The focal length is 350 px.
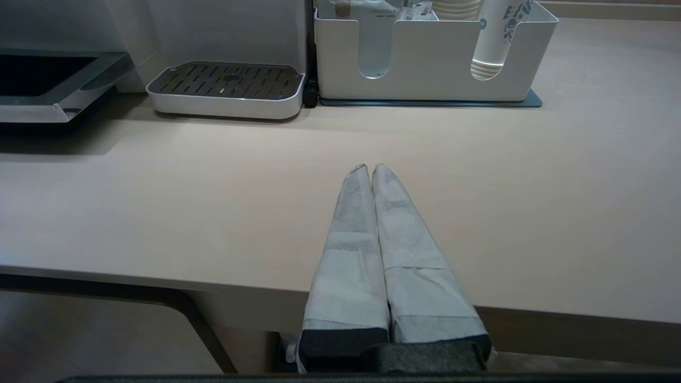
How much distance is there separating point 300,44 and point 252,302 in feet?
1.059

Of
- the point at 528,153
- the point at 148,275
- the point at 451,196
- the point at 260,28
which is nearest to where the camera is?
the point at 148,275

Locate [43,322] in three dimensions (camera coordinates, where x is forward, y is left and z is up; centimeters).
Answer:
(34.0, 29.8, -12.6)

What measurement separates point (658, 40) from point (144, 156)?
880mm

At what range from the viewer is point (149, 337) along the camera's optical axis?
0.343 meters

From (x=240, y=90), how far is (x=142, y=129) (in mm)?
126

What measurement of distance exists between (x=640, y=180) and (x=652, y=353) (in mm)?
175

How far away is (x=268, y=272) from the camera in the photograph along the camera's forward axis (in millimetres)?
273

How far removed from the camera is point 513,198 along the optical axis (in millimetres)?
337

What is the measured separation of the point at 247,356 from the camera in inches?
18.48

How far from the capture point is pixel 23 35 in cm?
41.8

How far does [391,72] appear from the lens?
0.431m

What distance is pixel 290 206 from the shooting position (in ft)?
1.066

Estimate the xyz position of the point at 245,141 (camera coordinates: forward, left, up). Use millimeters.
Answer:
(397, 111, 63)

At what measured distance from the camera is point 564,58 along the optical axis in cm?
57.9

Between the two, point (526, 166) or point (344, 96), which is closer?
point (526, 166)

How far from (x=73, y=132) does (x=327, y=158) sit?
12.16 inches

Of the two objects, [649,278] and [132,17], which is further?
[132,17]

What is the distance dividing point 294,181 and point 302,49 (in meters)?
0.198

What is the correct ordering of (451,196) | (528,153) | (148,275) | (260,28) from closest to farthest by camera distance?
(148,275) < (451,196) < (528,153) < (260,28)

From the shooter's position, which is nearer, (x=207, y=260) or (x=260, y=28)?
(x=207, y=260)

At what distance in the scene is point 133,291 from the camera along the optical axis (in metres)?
0.293

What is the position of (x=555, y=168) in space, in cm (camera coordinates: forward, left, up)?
(37.0, -23.0, 2.9)
